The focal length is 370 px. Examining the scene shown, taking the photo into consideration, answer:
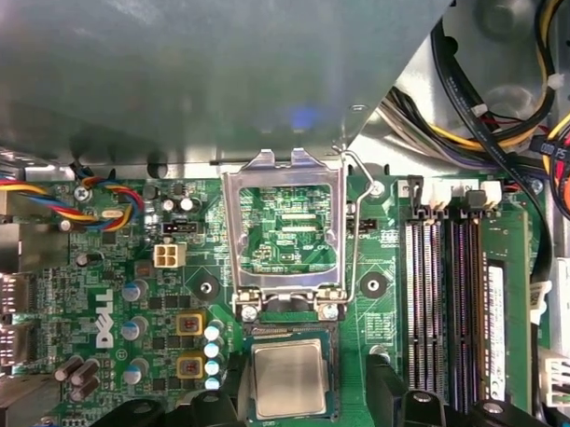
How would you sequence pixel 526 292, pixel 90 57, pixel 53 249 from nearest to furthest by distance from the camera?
1. pixel 90 57
2. pixel 526 292
3. pixel 53 249

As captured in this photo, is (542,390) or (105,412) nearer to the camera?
(542,390)

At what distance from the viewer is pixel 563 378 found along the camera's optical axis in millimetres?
139

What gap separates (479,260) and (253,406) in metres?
0.117

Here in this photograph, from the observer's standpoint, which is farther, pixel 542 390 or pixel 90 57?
pixel 542 390

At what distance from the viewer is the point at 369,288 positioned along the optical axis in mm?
166

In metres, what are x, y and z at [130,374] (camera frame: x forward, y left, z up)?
(0.159, 0.068, -0.070)

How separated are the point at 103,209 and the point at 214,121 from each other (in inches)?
3.51

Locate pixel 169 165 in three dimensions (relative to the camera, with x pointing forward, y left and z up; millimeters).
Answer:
(178, 56, 23)

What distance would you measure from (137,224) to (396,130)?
12.4cm

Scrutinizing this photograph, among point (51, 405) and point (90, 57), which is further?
point (51, 405)

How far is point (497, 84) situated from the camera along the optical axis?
18.1 centimetres

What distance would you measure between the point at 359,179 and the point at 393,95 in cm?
3.9

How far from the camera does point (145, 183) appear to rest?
170 millimetres

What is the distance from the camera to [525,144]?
0.172 meters

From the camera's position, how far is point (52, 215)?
0.164 meters

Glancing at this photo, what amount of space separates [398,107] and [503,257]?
7.3cm

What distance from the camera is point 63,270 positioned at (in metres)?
0.168

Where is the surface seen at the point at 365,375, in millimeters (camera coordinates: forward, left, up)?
(163, -36, -72)

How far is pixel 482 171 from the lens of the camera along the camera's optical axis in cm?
17.5

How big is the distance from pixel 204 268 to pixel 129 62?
11.0 cm

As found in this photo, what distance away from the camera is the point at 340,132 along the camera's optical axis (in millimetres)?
127

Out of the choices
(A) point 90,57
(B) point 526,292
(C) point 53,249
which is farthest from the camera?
(C) point 53,249
